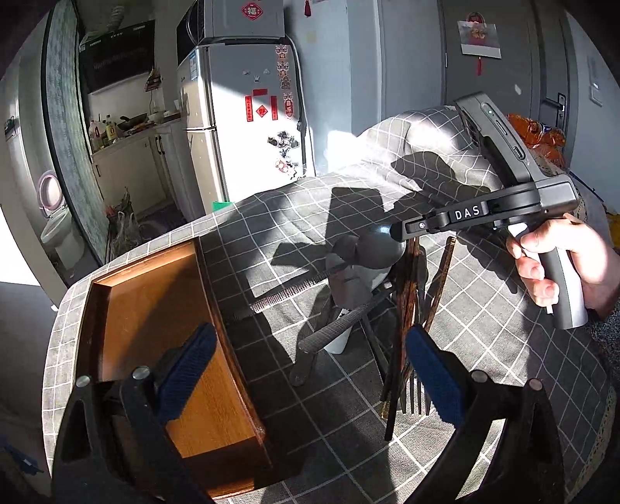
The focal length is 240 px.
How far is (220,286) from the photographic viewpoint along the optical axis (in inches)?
9.87

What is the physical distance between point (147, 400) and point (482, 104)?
0.817 feet

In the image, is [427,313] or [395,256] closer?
[427,313]

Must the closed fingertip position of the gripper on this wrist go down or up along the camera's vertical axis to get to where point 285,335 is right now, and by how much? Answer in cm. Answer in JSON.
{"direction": "down", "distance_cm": 3.4}

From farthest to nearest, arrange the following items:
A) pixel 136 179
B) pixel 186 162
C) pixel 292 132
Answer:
pixel 136 179 > pixel 186 162 > pixel 292 132

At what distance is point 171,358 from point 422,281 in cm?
23.7

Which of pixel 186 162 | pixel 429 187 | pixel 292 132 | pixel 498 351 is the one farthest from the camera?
pixel 186 162

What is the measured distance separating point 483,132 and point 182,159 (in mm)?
1209

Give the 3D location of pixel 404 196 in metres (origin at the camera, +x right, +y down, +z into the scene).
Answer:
(0.174, -0.109, 0.397)

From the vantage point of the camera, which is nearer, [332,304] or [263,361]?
[263,361]

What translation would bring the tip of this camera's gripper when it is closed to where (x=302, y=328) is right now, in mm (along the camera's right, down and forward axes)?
(-5, 29, 75)

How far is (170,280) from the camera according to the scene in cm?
24.6

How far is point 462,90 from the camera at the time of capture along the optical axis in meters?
0.928

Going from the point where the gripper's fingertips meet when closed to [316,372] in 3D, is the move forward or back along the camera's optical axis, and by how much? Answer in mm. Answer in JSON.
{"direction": "forward", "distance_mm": 41}

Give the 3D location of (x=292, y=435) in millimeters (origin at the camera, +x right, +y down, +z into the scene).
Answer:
(-11, 125, 131)

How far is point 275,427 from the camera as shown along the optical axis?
13.6 centimetres

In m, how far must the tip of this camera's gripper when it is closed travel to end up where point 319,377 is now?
0.070

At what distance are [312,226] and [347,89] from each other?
2.180 feet

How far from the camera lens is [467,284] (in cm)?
22.8

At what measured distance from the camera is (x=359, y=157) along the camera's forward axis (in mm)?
544

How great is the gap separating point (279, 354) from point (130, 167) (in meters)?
2.062

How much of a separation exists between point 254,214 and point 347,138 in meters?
0.635

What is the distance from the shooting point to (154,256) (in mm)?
261

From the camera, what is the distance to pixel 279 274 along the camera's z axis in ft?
0.861

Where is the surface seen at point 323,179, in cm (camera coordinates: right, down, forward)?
(3.0, -14.9, 44.4)

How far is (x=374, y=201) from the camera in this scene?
1.260ft

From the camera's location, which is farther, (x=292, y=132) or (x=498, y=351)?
(x=292, y=132)
